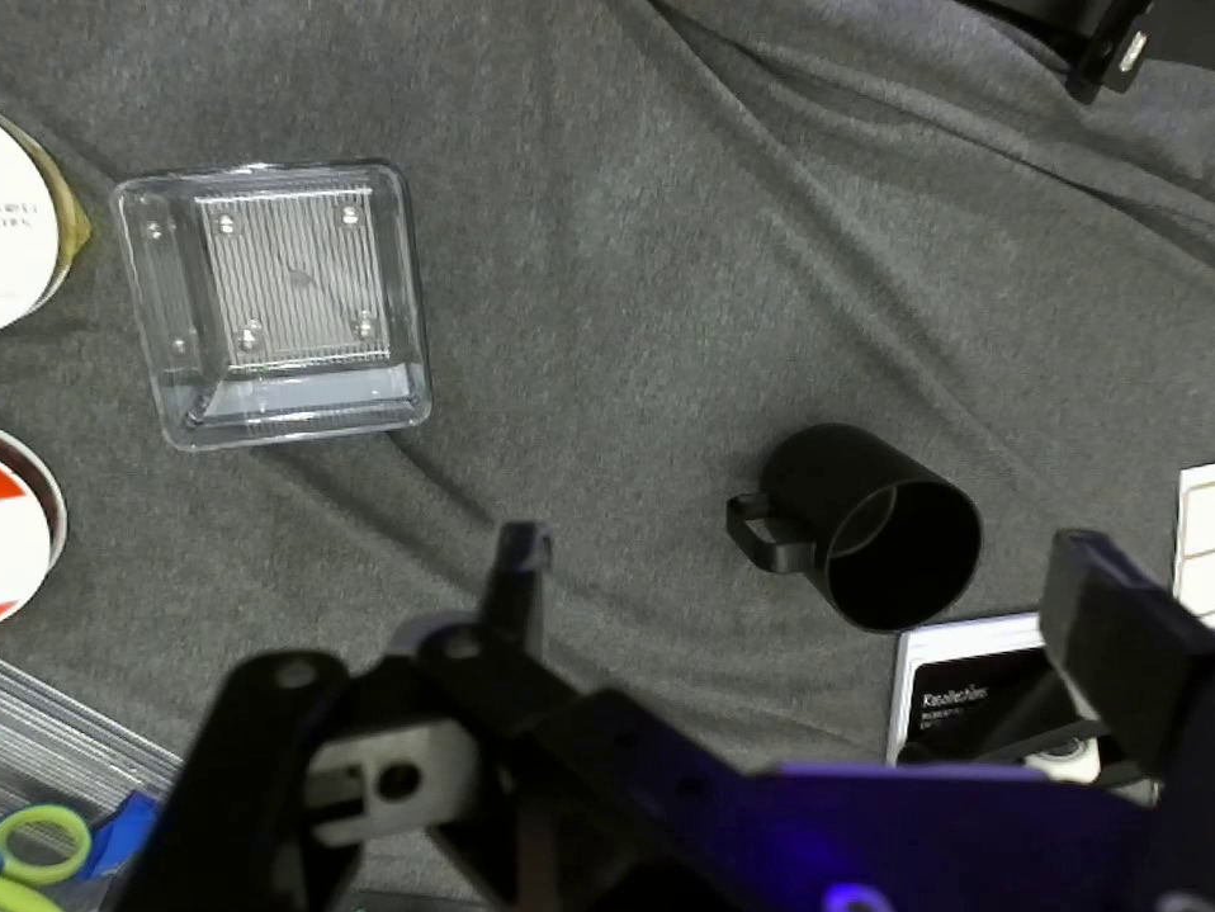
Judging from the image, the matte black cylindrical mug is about 12.3 cm long.
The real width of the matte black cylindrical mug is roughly 8.2 cm.
